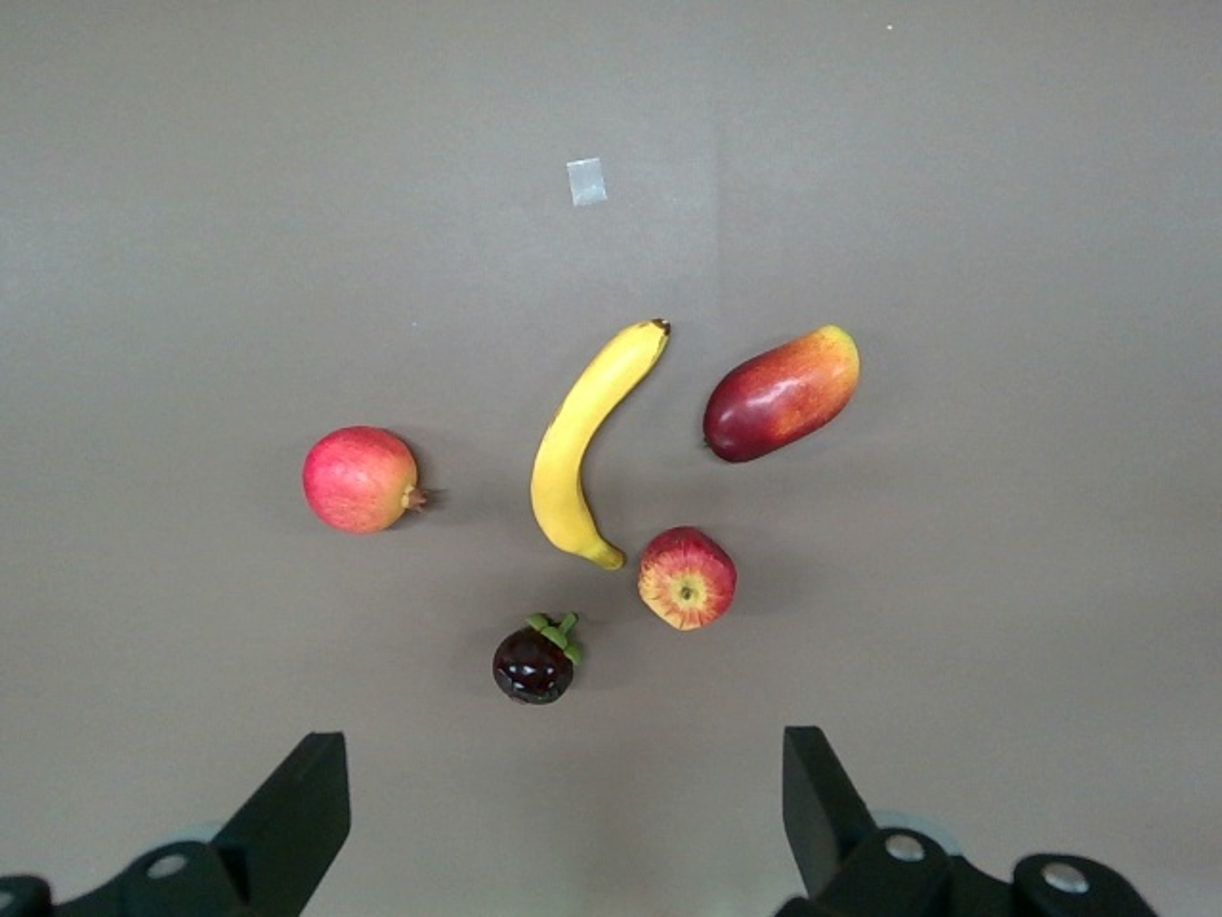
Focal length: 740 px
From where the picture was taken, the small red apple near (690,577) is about 51.8 cm away.
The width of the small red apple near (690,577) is 7.2 cm.
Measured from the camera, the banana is 51.3 cm away.
